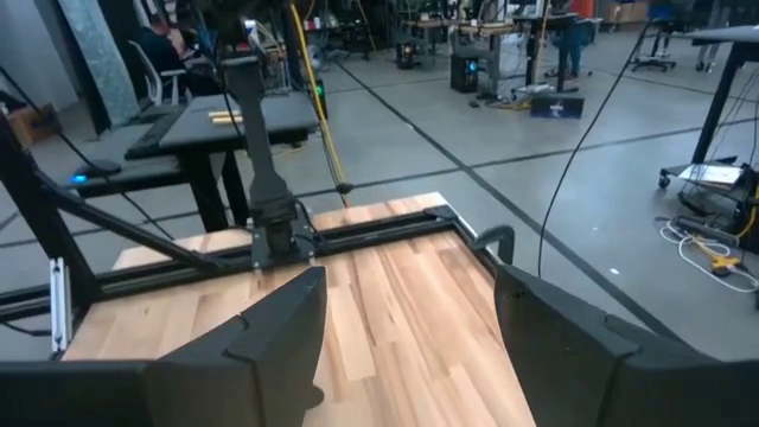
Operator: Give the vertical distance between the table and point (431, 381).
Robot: It's 0.000 metres up.
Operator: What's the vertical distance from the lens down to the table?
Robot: The camera is at 0.464 metres.
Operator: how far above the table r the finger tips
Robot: I'd estimate 0.392 metres.
